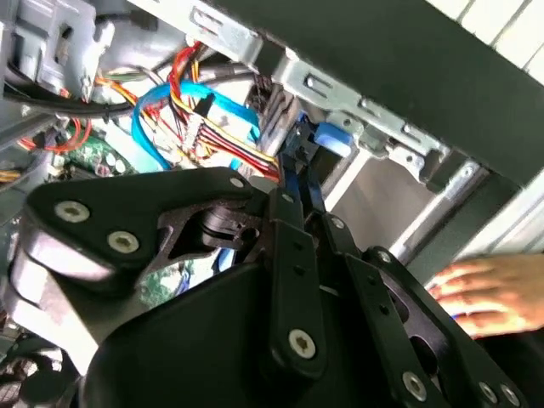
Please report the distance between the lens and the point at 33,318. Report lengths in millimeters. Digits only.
76
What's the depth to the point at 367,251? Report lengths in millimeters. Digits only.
122
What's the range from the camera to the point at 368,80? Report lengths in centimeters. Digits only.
12.7
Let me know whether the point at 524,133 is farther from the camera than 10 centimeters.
Yes.
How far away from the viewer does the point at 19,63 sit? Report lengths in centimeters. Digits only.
27.0
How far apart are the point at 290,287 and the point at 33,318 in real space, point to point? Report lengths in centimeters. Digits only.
5.9
